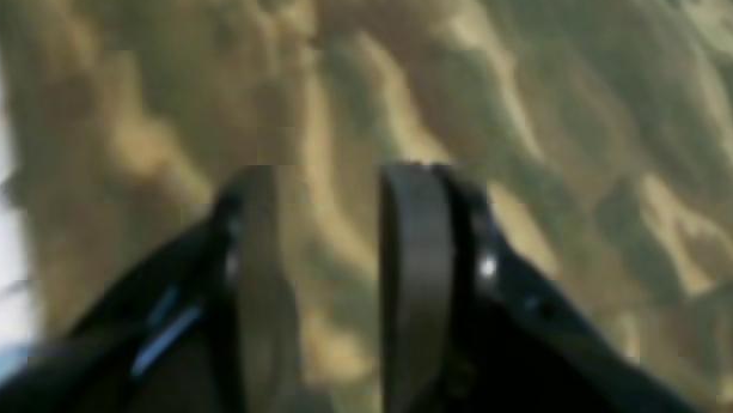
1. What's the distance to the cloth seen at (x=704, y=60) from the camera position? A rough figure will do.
The depth is 24 cm.
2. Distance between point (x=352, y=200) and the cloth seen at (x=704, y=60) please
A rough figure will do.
~14 cm
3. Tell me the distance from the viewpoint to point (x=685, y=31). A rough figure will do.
I'd say 25 cm.
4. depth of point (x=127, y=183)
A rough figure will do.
I'd estimate 20 cm.
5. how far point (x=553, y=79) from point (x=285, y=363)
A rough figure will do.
Approximately 13 cm.
